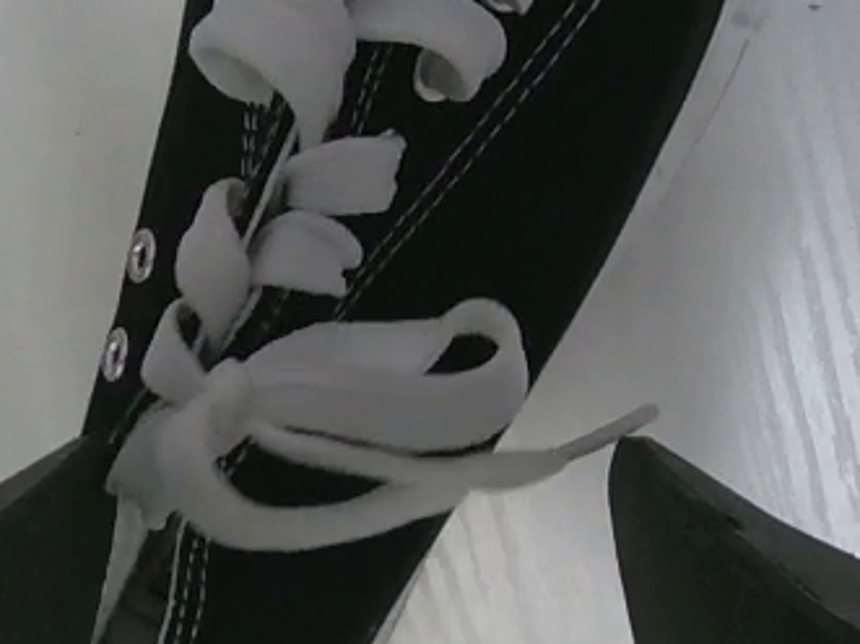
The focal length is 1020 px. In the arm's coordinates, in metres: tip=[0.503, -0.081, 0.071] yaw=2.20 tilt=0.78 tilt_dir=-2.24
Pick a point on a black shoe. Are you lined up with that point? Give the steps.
Black shoe: pixel (481, 154)
Going straight down, the gripper lands at: (361, 455)
Gap right in the picture ≈ 0.016 m
Gap up in the picture ≈ 0.044 m
Picture right, in the arm's axes = (cos(yaw), sin(yaw)) = (cos(2.20), sin(2.20)) = (-0.589, 0.808)
Picture up, in the arm's axes = (-sin(yaw), cos(yaw)) = (-0.808, -0.589)
Move = gap right * picture right + gap up * picture up = 0.016 * (-0.589, 0.808) + 0.044 * (-0.808, -0.589) = (-0.045, -0.013) m
New position = tip + move = (0.503, -0.081) + (-0.045, -0.013) = (0.458, -0.094) m
Distance to move = sqrt((-0.045)^2 + (-0.013)^2) = 0.047 m
Lined up (within 0.02 m)? 0.047 >= 0.02, so no
